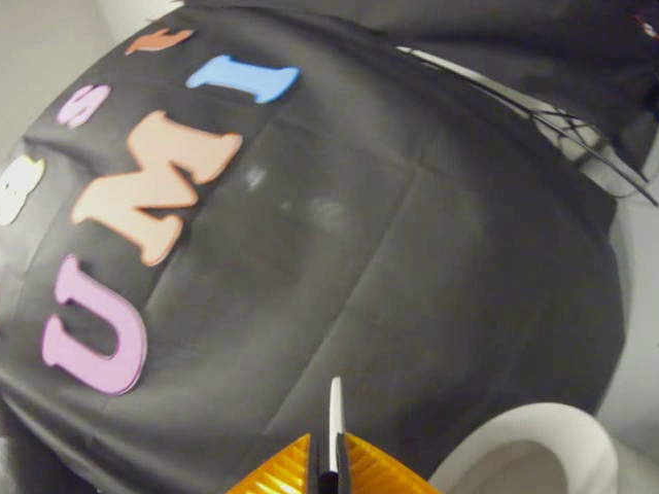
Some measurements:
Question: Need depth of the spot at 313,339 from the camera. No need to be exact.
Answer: About 51 cm

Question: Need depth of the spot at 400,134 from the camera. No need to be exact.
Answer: About 59 cm

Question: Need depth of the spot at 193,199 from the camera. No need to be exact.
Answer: About 60 cm

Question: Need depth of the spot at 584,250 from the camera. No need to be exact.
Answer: About 52 cm

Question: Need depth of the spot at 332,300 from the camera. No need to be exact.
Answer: About 53 cm

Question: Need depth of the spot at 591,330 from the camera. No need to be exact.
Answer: About 47 cm

